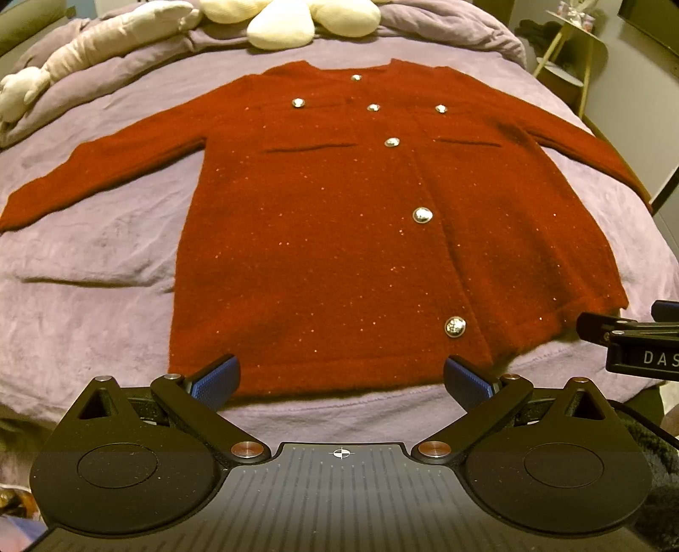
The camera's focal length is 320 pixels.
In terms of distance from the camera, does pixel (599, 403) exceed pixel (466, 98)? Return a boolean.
false

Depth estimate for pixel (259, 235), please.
approximately 0.29 meters

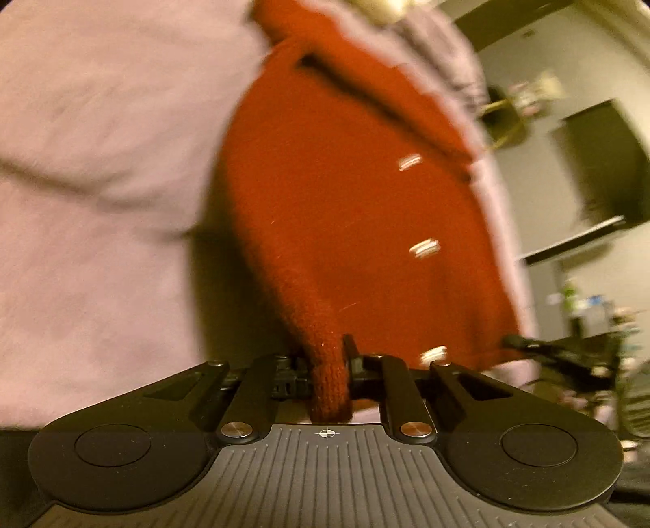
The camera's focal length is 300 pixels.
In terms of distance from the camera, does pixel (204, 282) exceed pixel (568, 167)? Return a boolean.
false

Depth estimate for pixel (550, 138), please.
approximately 1.74 meters

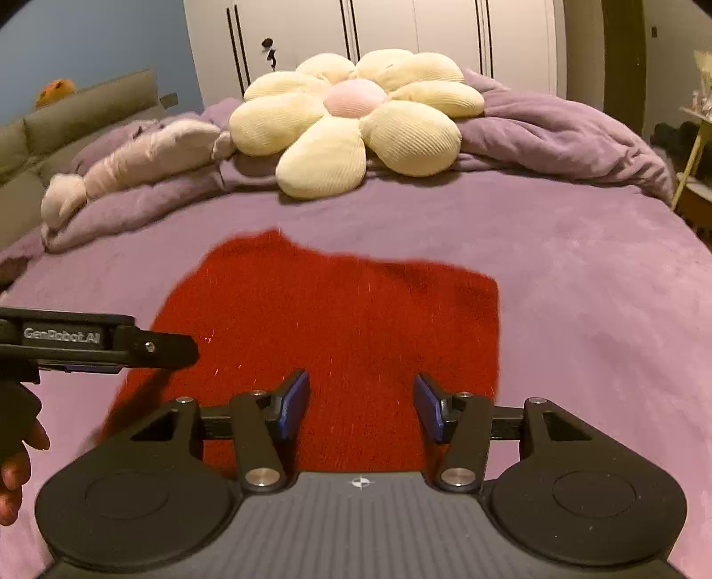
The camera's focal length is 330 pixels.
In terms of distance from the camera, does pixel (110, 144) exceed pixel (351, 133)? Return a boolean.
true

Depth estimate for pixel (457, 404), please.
approximately 0.09 meters

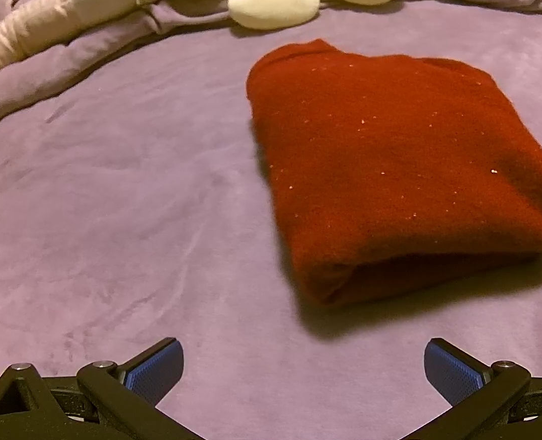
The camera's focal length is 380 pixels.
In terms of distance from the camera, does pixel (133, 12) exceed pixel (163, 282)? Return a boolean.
true

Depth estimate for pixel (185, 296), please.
approximately 0.30 meters

